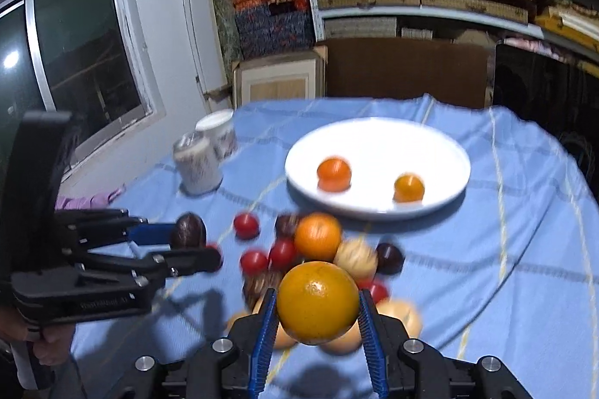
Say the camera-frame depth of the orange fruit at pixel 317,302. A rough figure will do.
10 cm from the camera.
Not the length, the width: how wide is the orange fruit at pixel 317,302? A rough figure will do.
Close to 3 cm.
